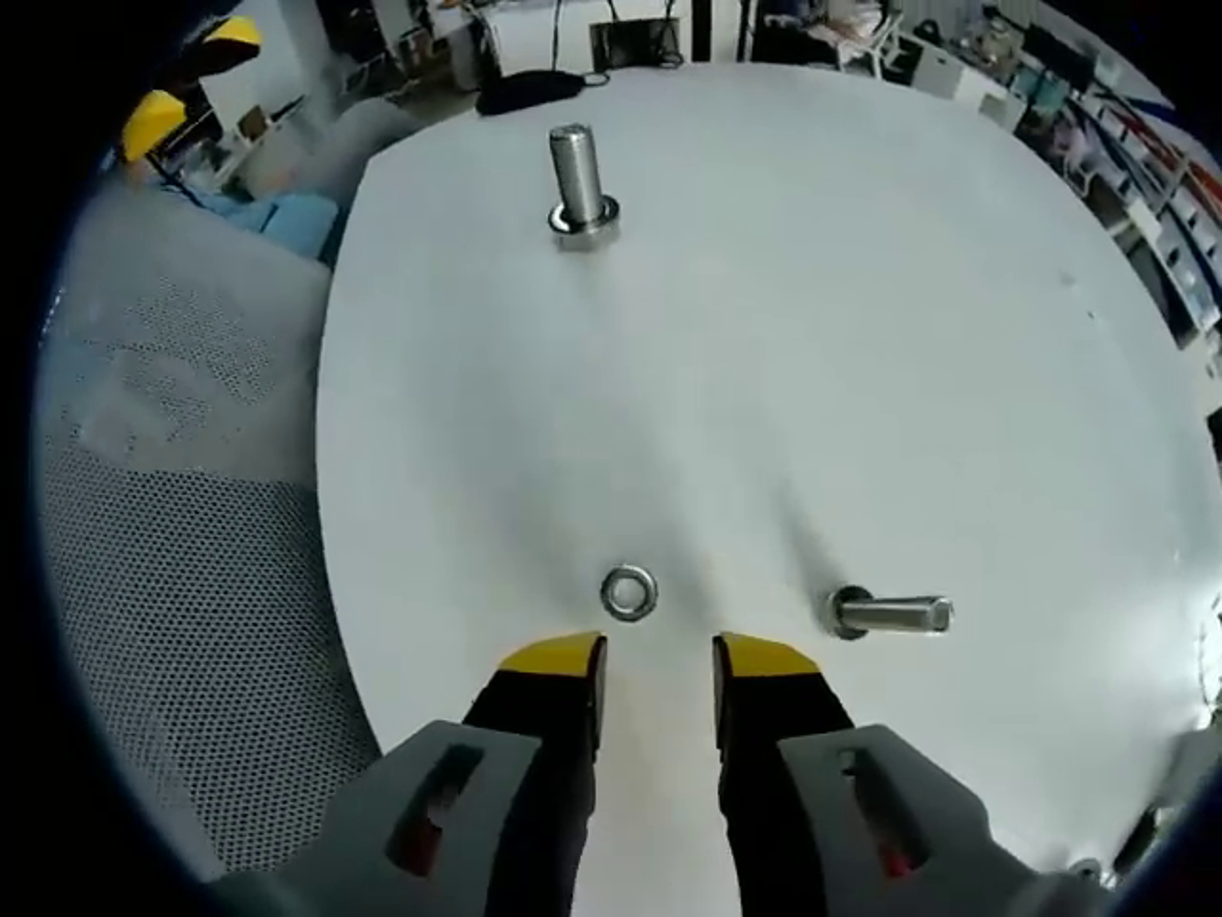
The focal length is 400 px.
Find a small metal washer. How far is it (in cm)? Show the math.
Position in the image: (625, 572)
Edge pixels: (609, 573), (648, 612)
Size in pixels = sqrt((648 - 609)^2 + (612 - 573)^2) = 55 px
Actual size: about 1.9 cm
Distance from the camera = focal length * actual size / size in pixels = 400 * 1.9 / 55 = 13.8 cm
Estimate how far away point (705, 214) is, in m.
0.19
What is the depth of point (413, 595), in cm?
13.4
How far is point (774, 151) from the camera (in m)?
0.22
